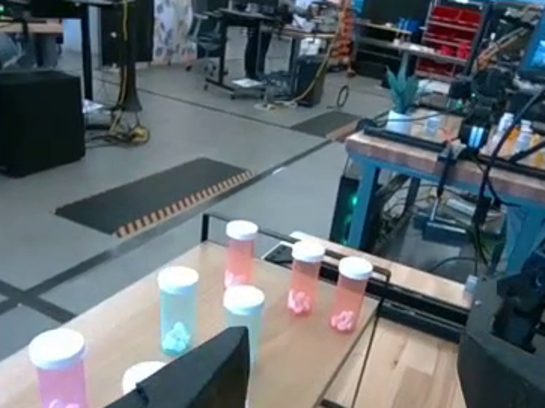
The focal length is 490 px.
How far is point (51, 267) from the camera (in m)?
2.238
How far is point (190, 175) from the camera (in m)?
3.510
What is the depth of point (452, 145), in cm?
168.6
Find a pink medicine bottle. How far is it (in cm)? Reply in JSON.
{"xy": [307, 250], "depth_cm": 40.8}
